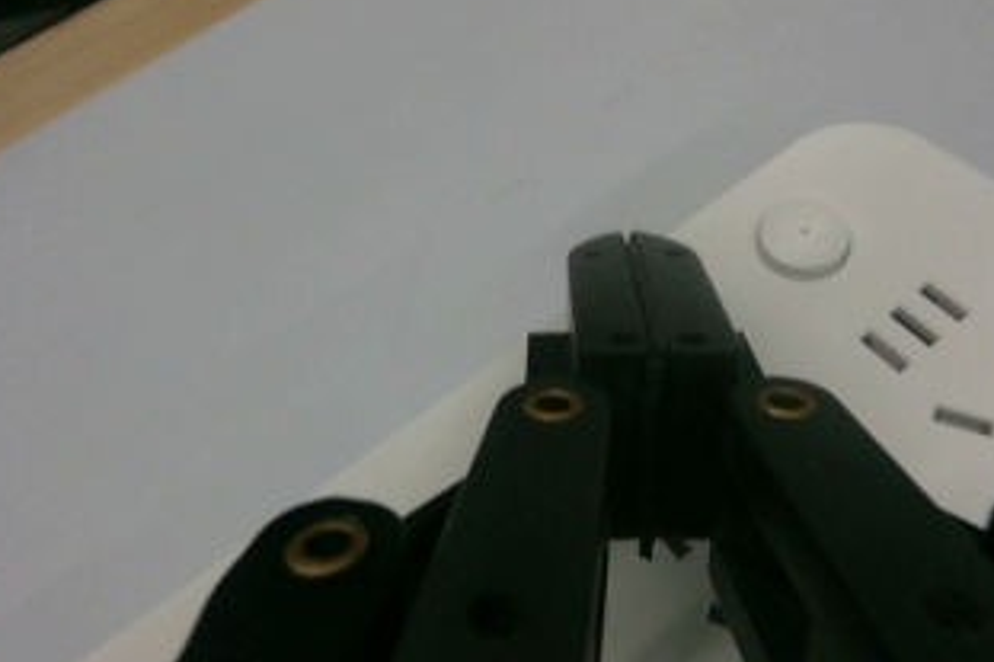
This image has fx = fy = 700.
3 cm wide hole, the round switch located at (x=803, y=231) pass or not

Yes.

